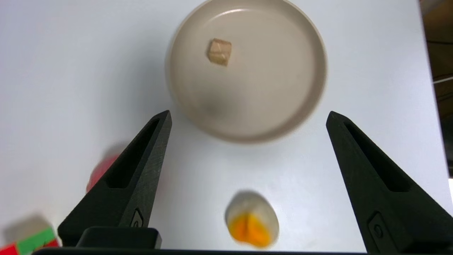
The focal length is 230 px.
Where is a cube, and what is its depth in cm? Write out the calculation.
Location: (219, 52)
Edge pixels: (215, 63), (222, 40)
Size in the image = √((222 − 215)² + (63 − 40)²) = 24 px
True size ≈ 3.4 cm
Distance = focal length × true size / size in the image = 230 × 3.4 / 24 = 32.6 cm
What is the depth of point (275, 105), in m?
0.337
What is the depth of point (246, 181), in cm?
32.7
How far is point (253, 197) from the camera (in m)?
0.324
